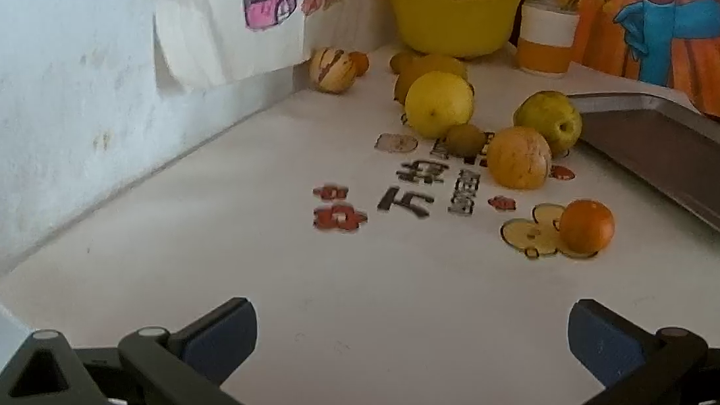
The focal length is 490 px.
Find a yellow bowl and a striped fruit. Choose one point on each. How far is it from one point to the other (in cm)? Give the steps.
Yellow bowl: pixel (432, 23), depth ≈ 62.5 cm
Striped fruit: pixel (333, 70), depth ≈ 46.6 cm
Difference across the image ≈ 14.6 cm
Depth difference = 62.5 - 46.6 = 15.9 cm
Distance = sqrt(difference across the image^2 + depth difference^2) = sqrt(14.6^2 + 15.9^2) = 21.6 cm
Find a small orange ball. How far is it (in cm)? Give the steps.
Location: (585, 225)
Edge pixels: (582, 253), (590, 200)
Apparent size = sqrt((590 - 582)^2 + (253 - 200)^2) = 54 px
Physical size ≈ 3.0 cm
Depth = focal length * physical size / apparent size = 490 * 3.0 / 54 = 27.2 cm
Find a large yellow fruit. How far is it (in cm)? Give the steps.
Location: (439, 100)
Edge pixels: (404, 105), (473, 105)
Apparent size = 473 - 404 = 69 px
Physical size ≈ 5.5 cm
Depth = focal length * physical size / apparent size = 490 * 5.5 / 69 = 39.1 cm
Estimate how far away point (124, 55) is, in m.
0.25
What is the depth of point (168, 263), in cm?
21.6
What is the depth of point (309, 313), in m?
0.20
